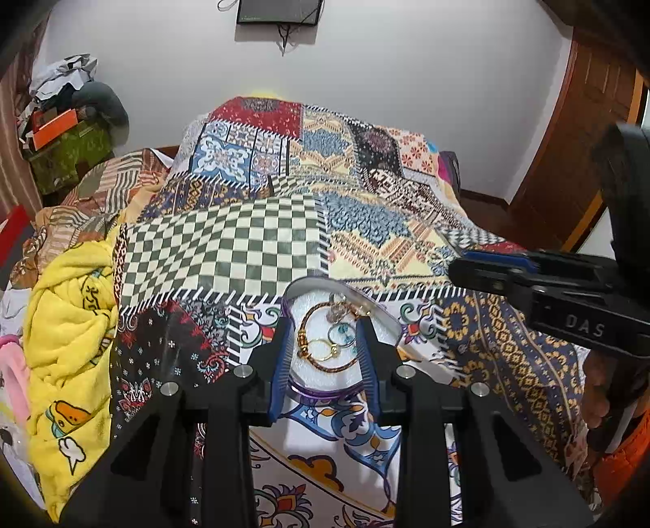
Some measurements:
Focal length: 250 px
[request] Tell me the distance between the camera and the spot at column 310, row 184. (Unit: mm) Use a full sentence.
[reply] The spot at column 310, row 184 is at a depth of 392 mm.
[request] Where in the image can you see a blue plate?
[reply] I can't answer that: there isn't a blue plate in the photo.
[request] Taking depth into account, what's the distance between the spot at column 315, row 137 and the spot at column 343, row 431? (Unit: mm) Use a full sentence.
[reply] Measured point to point, the spot at column 315, row 137 and the spot at column 343, row 431 are 637 mm apart.
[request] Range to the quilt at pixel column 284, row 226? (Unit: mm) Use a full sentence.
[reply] Along the camera's viewing axis, the quilt at pixel column 284, row 226 is 260 mm out.
